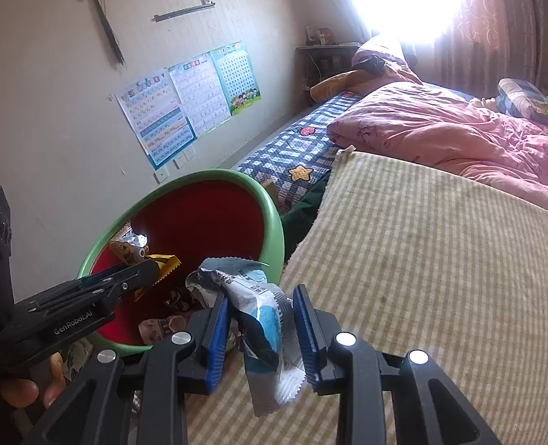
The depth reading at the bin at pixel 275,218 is 0.228 m.
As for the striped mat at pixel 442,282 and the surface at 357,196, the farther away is the surface at 357,196.
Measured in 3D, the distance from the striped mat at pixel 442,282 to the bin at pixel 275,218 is 0.177 m.
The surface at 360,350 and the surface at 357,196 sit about 0.252 m from each other.
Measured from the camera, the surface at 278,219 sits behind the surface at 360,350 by 0.168 m.
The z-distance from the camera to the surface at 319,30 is 2.205 m.
